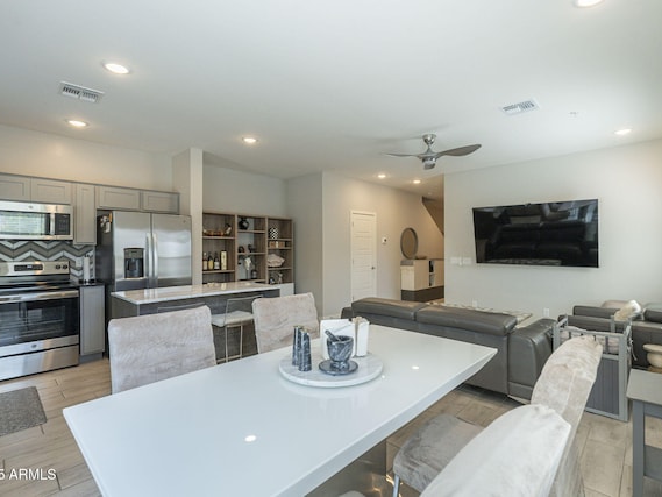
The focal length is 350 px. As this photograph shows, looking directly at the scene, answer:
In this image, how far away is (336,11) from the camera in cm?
212

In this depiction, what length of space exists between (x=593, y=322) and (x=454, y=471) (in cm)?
329

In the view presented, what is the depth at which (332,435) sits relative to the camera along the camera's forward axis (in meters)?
1.03

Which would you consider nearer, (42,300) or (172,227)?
(42,300)

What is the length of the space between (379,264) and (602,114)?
15.3 feet

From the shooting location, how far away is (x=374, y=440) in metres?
1.06

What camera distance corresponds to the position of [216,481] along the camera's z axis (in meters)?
0.85

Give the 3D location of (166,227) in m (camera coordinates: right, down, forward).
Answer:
(-2.14, -0.27, 4.69)

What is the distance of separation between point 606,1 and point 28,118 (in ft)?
17.3

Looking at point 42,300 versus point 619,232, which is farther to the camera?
point 619,232

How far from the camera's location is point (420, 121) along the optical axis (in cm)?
384

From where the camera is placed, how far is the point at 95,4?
2126 millimetres

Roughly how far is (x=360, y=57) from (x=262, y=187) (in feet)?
14.5

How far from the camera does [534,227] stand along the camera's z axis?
17.0ft

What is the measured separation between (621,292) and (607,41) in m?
3.67

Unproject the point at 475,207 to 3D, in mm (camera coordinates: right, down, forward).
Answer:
(2478, -699, 5946)

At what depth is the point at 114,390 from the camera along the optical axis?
157 cm

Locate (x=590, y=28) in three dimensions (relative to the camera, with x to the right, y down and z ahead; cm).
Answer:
(167, -141, 220)

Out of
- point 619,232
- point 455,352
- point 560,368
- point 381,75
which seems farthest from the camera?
point 619,232

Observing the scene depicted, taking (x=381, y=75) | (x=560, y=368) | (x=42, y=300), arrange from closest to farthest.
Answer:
1. (x=560, y=368)
2. (x=381, y=75)
3. (x=42, y=300)

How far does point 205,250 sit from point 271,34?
168 inches

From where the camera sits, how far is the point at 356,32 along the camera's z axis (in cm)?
232
